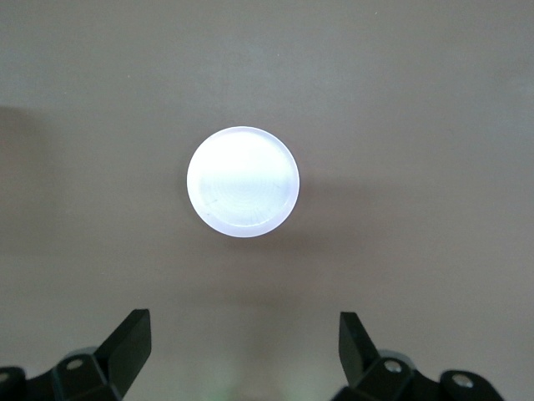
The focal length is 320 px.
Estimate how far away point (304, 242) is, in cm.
57.3
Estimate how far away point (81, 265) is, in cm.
58.9
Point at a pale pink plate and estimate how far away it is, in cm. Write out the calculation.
Location: (243, 181)
Edge pixels: (187, 182), (299, 182)
Span in the image = 299 - 187 = 112 px
True span ~ 18.6 cm
Distance = focal length * true span / span in the image = 320 * 18.6 / 112 = 53.1 cm
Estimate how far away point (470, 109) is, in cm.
51.8
